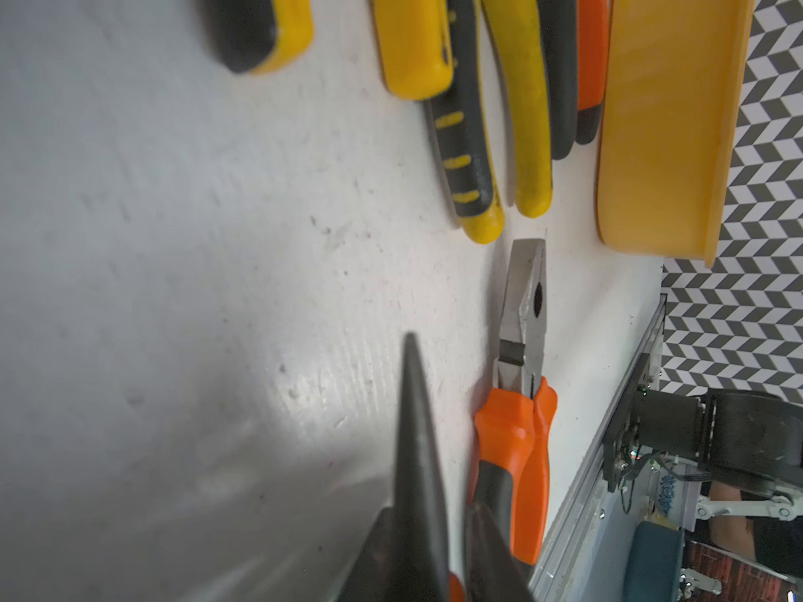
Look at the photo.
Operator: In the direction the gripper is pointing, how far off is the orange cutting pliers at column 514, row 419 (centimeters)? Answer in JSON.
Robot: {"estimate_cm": 3.7}
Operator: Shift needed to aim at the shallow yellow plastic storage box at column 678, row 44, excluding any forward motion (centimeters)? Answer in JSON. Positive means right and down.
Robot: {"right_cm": 13.7, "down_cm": -13.2}
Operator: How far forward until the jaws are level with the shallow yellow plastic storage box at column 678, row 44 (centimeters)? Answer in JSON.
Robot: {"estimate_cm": 16.0}
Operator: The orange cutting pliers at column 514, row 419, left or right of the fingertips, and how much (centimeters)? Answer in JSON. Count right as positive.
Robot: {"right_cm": 3.6}
